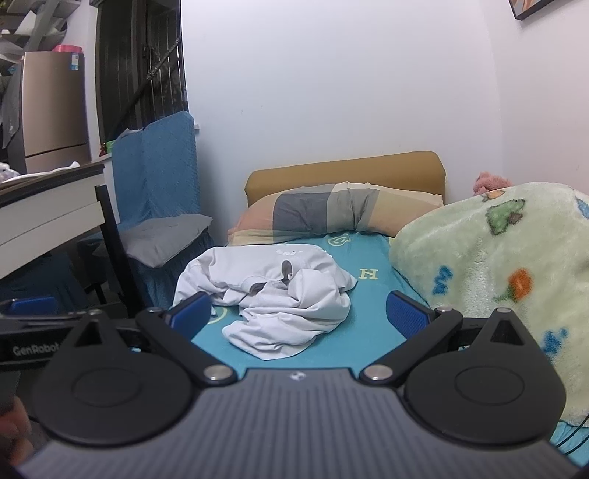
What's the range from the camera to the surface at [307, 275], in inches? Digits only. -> 16.7
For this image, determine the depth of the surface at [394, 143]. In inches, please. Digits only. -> 43.5
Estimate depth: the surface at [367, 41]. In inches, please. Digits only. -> 38.7
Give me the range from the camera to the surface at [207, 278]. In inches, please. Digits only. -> 21.7
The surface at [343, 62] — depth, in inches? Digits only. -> 41.1
